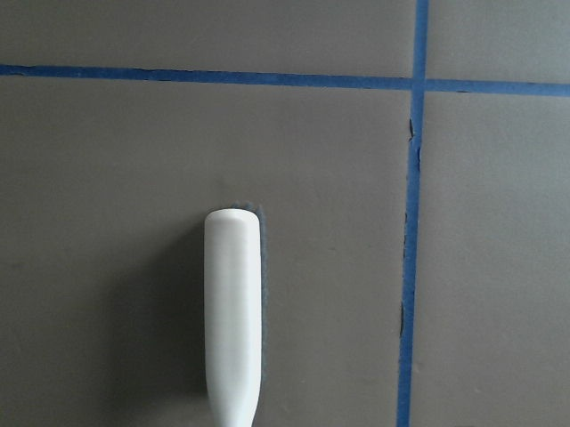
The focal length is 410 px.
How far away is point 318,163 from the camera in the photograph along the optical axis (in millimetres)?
341

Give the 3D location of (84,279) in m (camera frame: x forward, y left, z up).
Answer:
(0.355, 0.174, -0.058)

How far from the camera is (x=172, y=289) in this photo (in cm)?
35.0

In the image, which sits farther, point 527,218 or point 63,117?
point 63,117

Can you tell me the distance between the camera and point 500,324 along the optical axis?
32.9cm

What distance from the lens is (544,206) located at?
328 millimetres

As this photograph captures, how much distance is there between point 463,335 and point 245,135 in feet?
0.792

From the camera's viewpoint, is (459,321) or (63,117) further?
(63,117)

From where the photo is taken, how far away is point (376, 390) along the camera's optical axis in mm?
335

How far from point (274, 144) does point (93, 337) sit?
22.7cm

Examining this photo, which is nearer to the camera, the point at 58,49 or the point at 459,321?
the point at 459,321

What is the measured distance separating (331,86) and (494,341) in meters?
0.244

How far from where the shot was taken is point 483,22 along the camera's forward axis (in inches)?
13.14

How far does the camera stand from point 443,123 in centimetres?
33.5

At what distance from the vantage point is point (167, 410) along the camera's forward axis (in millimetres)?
349

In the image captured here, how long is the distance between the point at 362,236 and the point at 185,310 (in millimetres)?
162

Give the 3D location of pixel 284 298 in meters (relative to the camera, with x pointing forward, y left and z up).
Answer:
(0.342, 0.001, -0.072)

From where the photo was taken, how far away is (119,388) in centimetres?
35.2

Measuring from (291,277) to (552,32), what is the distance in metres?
0.290

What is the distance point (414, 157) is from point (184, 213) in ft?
0.644

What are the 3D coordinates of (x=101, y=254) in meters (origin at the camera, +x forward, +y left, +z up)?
(0.354, 0.159, -0.037)
